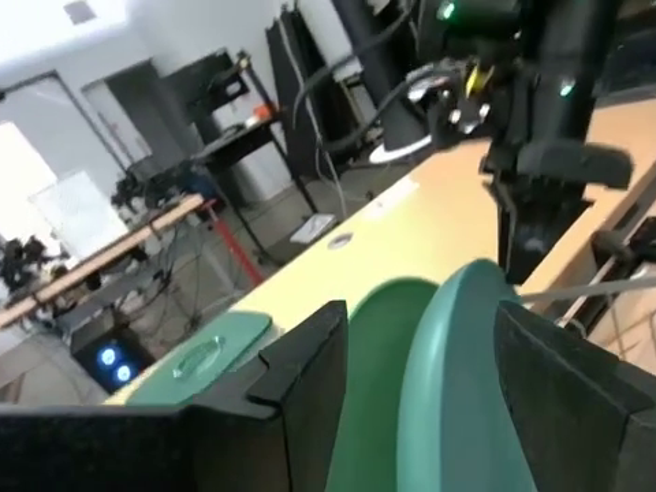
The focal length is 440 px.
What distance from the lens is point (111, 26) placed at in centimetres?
414.0

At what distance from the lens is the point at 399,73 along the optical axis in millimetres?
1928

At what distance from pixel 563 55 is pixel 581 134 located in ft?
0.172

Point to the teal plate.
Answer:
(461,357)

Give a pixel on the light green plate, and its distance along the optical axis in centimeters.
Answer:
[384,340], 29.9 centimeters

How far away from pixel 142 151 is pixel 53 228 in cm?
168.6

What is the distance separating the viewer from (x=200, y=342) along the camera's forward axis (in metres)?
0.538

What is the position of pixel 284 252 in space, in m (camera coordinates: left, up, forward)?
(0.298, -0.045, 3.200)

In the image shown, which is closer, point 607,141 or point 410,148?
point 607,141

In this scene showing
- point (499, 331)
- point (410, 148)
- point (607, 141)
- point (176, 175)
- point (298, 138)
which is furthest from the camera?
point (298, 138)

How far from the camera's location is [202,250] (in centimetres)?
320.4

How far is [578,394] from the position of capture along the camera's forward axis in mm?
65

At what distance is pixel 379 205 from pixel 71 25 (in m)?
4.145

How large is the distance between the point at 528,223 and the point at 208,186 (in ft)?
9.834

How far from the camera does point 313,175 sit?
3.786 m

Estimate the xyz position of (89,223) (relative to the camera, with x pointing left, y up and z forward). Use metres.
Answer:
(1.377, 0.130, 2.704)

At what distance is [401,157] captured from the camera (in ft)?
6.608

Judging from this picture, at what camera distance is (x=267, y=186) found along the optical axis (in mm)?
4307
